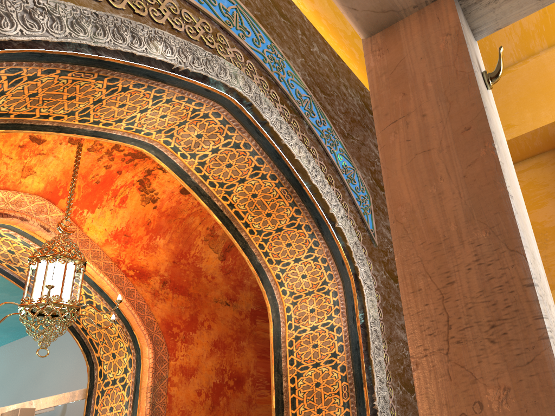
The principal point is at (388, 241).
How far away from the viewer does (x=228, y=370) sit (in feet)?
23.5

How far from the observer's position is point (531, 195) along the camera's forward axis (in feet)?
23.6

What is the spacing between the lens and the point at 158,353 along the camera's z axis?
6.15 metres

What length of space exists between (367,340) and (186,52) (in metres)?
3.01

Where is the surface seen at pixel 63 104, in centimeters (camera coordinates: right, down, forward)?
(-228, -95, 321)

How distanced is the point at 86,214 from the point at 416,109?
597cm

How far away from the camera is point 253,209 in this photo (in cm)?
478

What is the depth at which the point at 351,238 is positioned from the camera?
15.9 ft

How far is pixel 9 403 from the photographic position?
8.12 m

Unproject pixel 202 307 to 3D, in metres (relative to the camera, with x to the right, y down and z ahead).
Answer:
(-2.83, 1.03, 7.08)

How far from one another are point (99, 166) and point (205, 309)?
2.60 metres

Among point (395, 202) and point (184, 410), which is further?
point (184, 410)

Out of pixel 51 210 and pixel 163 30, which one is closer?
pixel 163 30

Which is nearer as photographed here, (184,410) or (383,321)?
(383,321)

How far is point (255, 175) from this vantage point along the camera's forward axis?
4.51 metres

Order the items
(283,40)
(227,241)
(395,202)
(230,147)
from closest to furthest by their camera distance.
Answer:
(395,202)
(230,147)
(283,40)
(227,241)

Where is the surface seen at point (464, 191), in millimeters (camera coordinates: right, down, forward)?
(149, -99, 919)

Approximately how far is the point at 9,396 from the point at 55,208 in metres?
5.11

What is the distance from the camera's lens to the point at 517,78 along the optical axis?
712 cm

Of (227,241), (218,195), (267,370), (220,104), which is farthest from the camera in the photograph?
(267,370)

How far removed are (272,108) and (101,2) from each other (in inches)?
60.0

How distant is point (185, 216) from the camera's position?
672 cm

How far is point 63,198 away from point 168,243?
58.9 inches
